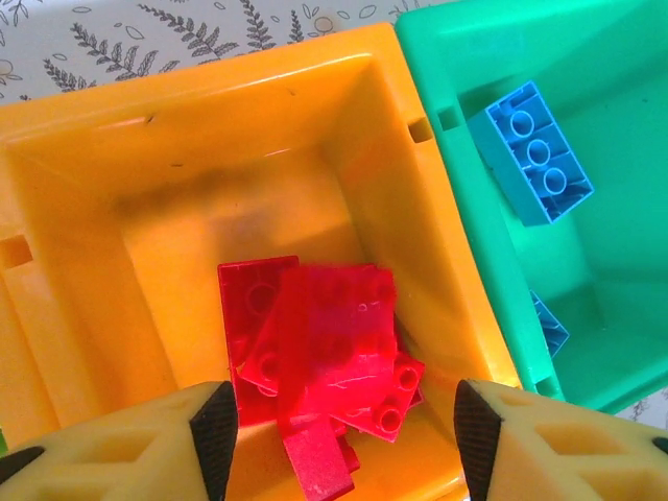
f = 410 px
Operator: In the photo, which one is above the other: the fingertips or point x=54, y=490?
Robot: The fingertips appear above point x=54, y=490 in the photo.
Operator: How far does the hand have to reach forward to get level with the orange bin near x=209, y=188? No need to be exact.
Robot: It's 10 centimetres.
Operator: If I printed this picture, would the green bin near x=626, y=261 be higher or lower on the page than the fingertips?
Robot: The green bin near x=626, y=261 is higher in the picture.
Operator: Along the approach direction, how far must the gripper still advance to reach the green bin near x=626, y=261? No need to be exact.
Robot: 12 centimetres.
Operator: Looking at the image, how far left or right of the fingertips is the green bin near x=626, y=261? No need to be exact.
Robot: About 15 centimetres right.
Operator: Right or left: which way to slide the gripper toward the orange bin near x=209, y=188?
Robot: Looks like left.
